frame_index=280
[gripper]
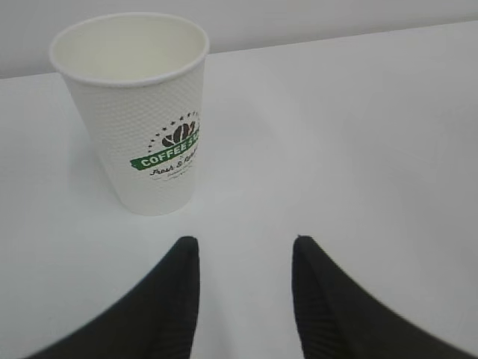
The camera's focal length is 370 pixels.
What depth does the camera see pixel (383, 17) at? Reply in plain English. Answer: The camera is separated from pixel (383, 17) by 51.4 cm.
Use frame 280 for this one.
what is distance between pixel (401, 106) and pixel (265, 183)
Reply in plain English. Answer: The vector from pixel (401, 106) to pixel (265, 183) has a length of 17.9 cm.
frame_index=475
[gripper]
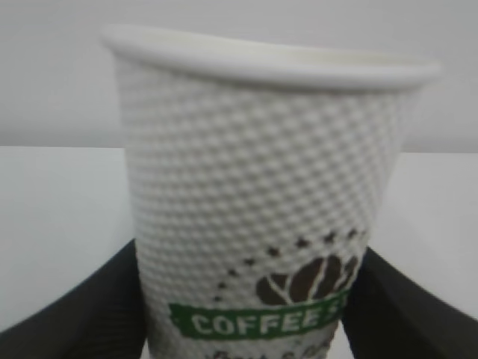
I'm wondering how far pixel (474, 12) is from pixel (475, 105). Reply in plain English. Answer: In the real scene, pixel (475, 105) and pixel (474, 12) are separated by 9.0 cm, point to point.
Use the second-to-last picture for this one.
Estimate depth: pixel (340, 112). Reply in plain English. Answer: The distance between the lens and pixel (340, 112) is 36.5 cm.
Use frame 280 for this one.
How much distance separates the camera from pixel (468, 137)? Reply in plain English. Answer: Pixel (468, 137) lies at roughly 33.6 cm from the camera.
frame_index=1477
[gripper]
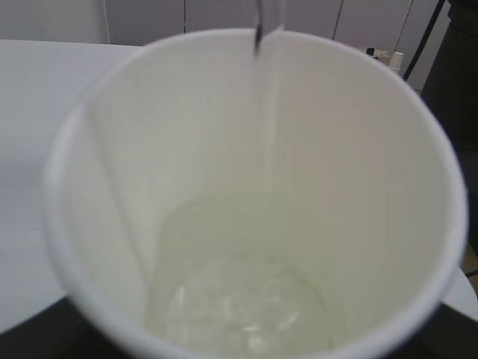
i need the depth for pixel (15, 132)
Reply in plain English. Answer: Relative to the camera, pixel (15, 132) sits at a depth of 32.8 cm.
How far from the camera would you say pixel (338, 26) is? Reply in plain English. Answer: Measured from the camera, pixel (338, 26) is 196.8 cm away.
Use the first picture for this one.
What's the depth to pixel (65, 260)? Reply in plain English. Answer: The camera is separated from pixel (65, 260) by 24.0 cm.
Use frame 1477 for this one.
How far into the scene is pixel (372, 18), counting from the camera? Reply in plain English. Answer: Pixel (372, 18) appears at a camera distance of 198.9 cm.
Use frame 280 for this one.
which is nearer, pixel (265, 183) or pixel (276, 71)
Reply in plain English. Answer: Comparing pixel (265, 183) with pixel (276, 71), the nearer to the camera is pixel (265, 183).
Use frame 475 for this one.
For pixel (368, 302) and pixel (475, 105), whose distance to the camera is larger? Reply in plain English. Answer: Between pixel (368, 302) and pixel (475, 105), the object deeper in the scene is pixel (475, 105).
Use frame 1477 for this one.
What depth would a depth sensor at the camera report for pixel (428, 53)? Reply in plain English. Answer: The camera sees pixel (428, 53) at a depth of 214.0 cm.
